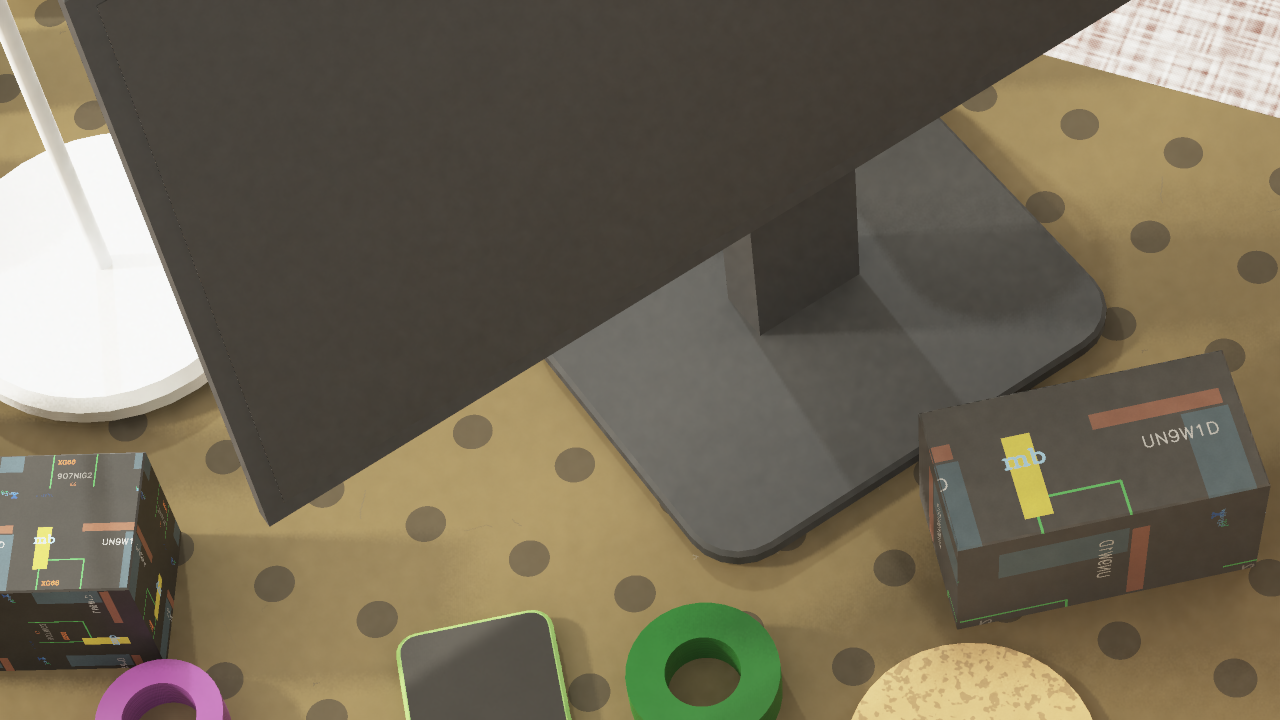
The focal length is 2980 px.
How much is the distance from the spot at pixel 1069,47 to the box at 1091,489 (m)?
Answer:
About 1.03 metres
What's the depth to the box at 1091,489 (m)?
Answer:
About 1.21 metres
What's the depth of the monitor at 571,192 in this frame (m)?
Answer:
About 1.15 metres
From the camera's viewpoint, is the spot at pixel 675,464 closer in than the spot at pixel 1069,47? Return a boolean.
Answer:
True
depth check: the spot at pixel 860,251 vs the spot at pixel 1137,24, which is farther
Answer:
The spot at pixel 1137,24
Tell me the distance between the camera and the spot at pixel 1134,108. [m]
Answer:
About 1.40 metres
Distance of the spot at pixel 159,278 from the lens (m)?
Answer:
About 1.37 metres
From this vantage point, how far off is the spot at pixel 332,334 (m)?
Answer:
About 1.12 metres
